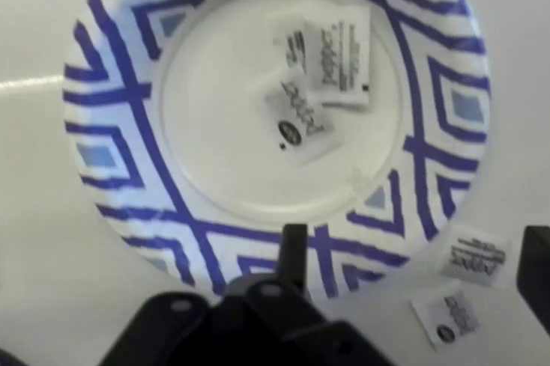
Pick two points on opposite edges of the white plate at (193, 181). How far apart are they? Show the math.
Real size ≈ 14.7 cm
Edges: (65, 111), (489, 111)
Size in the image = 489 − 65 = 424 px
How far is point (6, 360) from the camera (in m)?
0.264
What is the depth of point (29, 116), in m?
0.225
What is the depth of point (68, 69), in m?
0.184
